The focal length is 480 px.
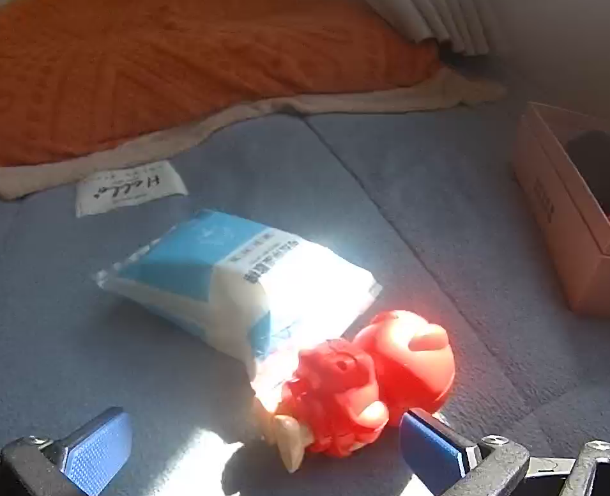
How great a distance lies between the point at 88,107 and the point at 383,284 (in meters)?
0.316

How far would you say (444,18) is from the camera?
0.524m

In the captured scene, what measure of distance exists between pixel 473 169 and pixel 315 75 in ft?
0.620

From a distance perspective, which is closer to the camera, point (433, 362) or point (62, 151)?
point (433, 362)

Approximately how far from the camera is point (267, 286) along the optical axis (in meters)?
0.217

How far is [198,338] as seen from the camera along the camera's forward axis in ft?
0.808

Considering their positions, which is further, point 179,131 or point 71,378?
point 179,131

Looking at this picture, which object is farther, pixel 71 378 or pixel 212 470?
pixel 71 378

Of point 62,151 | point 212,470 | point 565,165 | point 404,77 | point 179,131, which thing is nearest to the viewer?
point 212,470

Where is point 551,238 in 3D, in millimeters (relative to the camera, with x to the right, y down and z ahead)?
(182, -11, 322)

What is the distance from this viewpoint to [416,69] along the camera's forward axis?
52.1cm

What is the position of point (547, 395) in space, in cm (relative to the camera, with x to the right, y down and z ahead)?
(13.2, 7.5, 22.5)

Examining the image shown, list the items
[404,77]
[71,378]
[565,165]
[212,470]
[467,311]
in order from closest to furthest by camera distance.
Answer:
[212,470] < [71,378] < [467,311] < [565,165] < [404,77]

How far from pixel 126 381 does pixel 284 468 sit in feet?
0.293

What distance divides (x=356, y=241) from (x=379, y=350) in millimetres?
127

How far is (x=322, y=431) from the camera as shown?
177mm

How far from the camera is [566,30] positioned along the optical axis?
0.508 metres

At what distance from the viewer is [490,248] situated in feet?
1.046

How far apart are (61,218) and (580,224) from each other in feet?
1.211

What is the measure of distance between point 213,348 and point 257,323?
43 mm

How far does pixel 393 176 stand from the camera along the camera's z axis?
382mm

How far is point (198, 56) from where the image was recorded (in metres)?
0.441

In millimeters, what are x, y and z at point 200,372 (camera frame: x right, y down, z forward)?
(-51, 61, 228)
